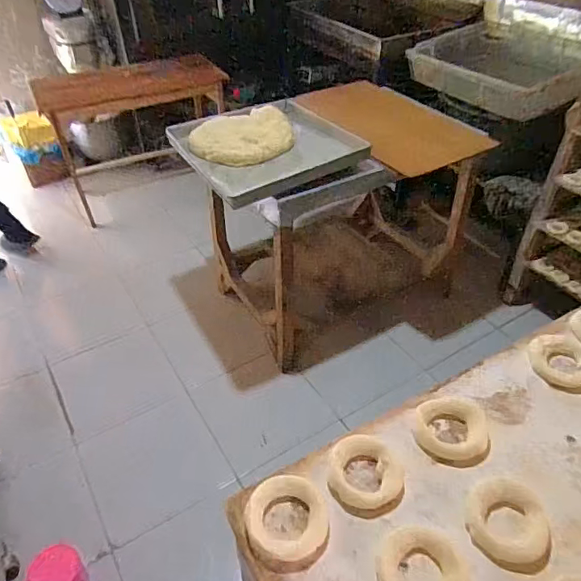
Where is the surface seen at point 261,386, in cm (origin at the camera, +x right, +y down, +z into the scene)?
(-11.2, 37.5, 194.3)

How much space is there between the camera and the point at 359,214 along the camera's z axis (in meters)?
2.38

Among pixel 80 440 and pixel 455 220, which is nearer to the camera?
pixel 80 440

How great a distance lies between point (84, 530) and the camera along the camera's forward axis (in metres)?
1.43

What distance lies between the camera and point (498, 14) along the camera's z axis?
2.24 metres

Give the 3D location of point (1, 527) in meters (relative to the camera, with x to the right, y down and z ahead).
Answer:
(-0.842, 0.690, 1.444)

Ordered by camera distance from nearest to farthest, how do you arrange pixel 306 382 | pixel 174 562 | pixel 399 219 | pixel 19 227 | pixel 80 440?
pixel 174 562
pixel 80 440
pixel 306 382
pixel 399 219
pixel 19 227

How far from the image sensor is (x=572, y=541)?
1.594 ft

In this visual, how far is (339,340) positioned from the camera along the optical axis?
203.4cm

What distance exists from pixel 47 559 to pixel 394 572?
1.25 metres

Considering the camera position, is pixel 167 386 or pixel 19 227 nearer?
pixel 167 386

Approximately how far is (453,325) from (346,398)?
604 millimetres

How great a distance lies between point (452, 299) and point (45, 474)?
5.485 ft

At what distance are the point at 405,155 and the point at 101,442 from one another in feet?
5.21

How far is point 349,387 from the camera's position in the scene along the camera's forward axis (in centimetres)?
194.1

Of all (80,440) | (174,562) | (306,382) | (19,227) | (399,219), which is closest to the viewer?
(174,562)

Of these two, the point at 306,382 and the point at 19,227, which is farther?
the point at 19,227

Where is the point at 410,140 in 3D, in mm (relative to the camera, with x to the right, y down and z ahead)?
(489, -611, 2024)

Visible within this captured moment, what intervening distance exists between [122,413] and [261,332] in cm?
61.9

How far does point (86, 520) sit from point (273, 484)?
47.45 inches

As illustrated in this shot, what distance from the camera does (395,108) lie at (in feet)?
6.59

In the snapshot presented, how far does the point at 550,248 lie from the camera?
6.360ft

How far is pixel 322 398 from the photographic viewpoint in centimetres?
189.6
